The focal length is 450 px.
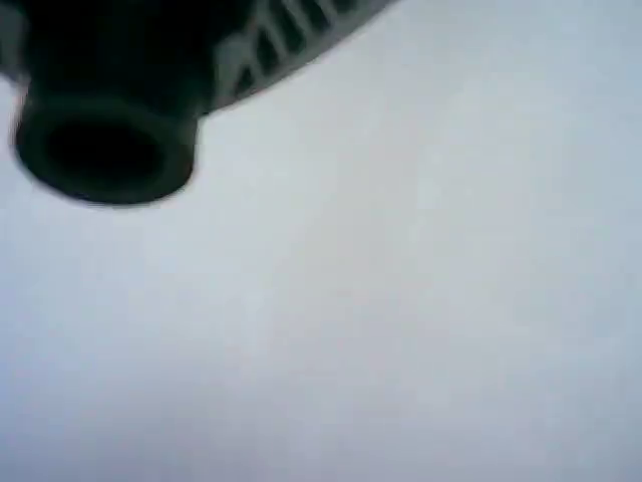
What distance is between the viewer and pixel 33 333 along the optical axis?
0.234m

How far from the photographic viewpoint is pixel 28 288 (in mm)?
228

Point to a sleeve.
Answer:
[105,152]
